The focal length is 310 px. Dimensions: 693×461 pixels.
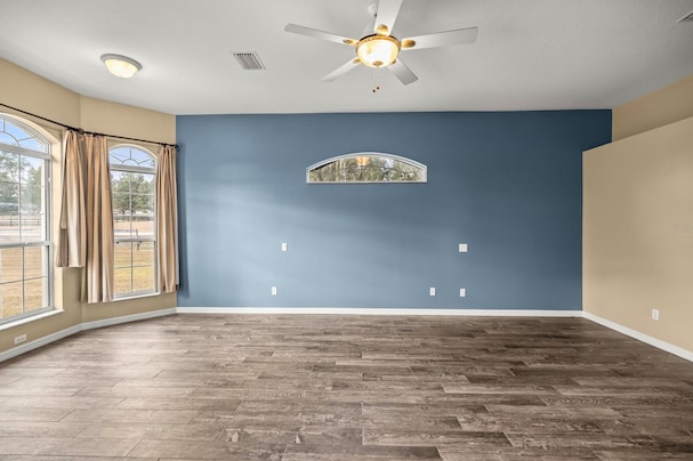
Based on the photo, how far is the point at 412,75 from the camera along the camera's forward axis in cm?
270

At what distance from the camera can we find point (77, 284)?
4044 mm

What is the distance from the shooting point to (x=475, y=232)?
465 centimetres

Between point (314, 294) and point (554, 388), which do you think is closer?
point (554, 388)

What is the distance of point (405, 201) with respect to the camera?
4.70 meters

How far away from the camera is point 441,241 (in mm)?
4679

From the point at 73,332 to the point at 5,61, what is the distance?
308 cm

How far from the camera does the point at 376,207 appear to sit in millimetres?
4723

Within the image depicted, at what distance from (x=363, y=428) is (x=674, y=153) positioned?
416 centimetres

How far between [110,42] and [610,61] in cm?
482

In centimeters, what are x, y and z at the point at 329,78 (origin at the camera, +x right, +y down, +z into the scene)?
(-16, -141, 287)

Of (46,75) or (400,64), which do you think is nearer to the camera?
(400,64)

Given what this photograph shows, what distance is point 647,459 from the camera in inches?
70.7

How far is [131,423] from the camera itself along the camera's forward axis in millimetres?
2146

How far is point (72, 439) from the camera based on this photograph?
1991mm

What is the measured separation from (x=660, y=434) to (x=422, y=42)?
307cm

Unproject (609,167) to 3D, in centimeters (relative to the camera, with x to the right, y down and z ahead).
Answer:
(348, -84, 409)

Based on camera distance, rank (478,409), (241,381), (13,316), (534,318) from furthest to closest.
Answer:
(534,318) → (13,316) → (241,381) → (478,409)

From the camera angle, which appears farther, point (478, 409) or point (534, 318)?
point (534, 318)

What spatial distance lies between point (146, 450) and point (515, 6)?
3954 mm

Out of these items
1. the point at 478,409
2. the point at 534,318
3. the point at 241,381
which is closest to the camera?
the point at 478,409

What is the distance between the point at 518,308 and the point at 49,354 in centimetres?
582

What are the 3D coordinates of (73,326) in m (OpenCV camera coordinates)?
(-3.44, 1.21, 3.98)
